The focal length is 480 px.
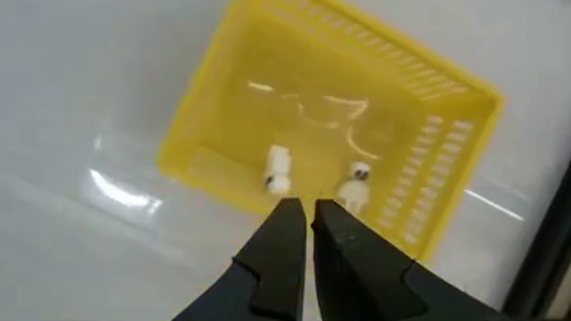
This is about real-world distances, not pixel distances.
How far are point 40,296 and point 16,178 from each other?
71 millimetres

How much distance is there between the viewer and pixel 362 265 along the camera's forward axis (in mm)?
75

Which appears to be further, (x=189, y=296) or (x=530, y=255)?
(x=530, y=255)

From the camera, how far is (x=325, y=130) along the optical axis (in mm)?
299

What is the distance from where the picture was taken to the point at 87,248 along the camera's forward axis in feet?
0.93

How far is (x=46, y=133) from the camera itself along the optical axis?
271 millimetres

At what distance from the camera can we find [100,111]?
0.28 meters

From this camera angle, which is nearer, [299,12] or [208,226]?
[299,12]

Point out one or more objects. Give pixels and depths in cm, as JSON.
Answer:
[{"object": "yellow basket", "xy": [451, 184], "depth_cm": 26.3}]

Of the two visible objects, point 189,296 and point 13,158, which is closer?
point 13,158

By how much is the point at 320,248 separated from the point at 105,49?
223mm

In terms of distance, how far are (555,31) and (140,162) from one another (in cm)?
28.4

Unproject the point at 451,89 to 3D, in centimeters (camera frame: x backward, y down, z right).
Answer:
(-27.1, -4.0, 9.3)

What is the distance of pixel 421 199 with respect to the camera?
28.0 cm

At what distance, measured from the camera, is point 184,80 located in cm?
28.2

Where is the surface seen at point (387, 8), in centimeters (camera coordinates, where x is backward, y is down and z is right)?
(-30.0, -9.5, 6.4)

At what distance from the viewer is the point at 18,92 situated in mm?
266

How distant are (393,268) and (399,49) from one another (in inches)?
7.80
